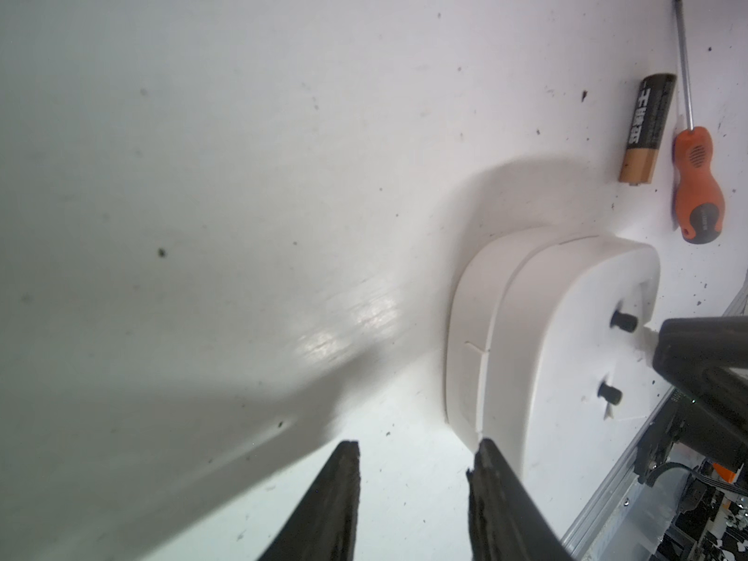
What depth would a depth sensor at the camera report for the black-and-copper battery near 656,88?
Around 15.2 centimetres

displacement to the screwdriver near 700,205, fingertip origin, gripper axes
Right by 19.0 centimetres; up by 3.3 centimetres; forward by 14.8 centimetres

Align with the black-and-copper battery near 656,88: left or right?
Right

